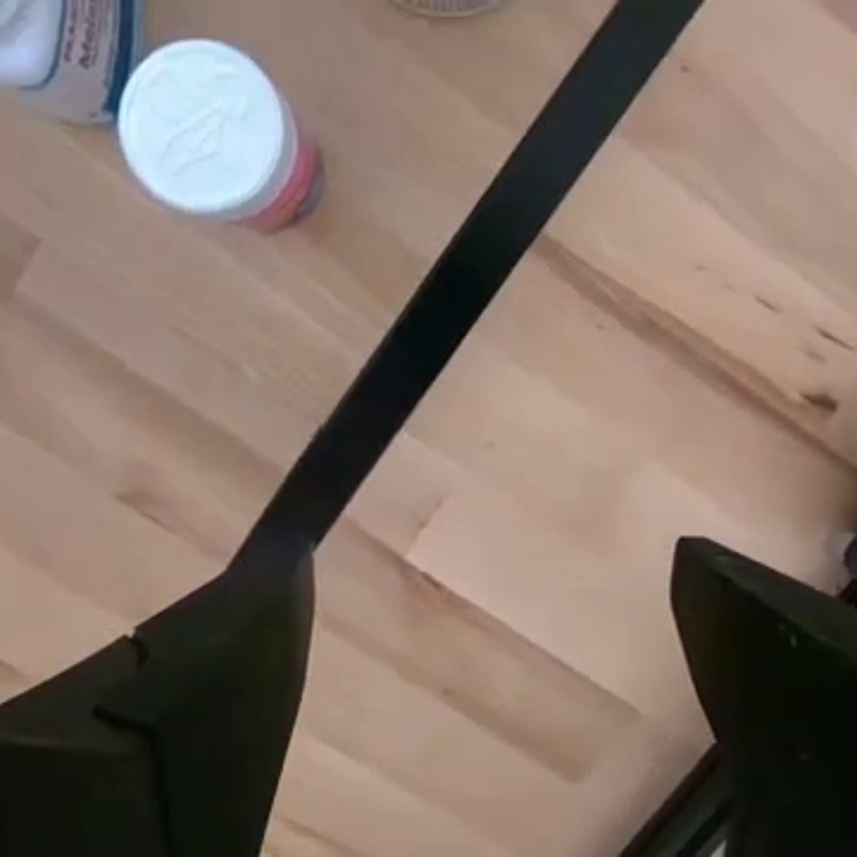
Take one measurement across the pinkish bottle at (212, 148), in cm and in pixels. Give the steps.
True size ≈ 3.8 cm
Edges: (159, 202), (275, 86)
Apparent size = √((275 - 159)² + (202 - 86)²) = 164 px
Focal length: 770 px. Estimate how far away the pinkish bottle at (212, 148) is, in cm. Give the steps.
Distance = focal length · true size / apparent size = 770 · 3.8 / 164 = 17.8 cm
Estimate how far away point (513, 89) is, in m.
0.289
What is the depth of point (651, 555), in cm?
32.9
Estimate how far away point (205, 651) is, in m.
0.070
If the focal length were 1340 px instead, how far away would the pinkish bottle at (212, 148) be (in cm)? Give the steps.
Distance = focal length · true size / apparent size = 1340 · 3.8 / 164 = 31.0 cm
